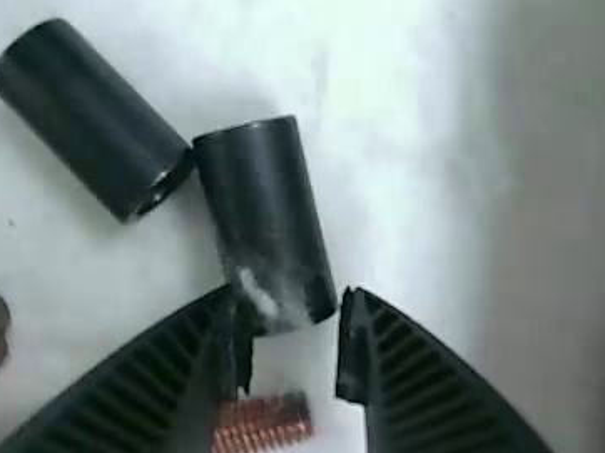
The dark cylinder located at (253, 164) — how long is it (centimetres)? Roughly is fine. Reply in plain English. Maybe 4 cm.
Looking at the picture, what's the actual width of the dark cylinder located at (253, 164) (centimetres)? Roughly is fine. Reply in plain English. Approximately 2 cm.
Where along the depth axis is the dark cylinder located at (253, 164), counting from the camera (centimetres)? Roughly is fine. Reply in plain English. The dark cylinder located at (253, 164) sits about 14 cm away.
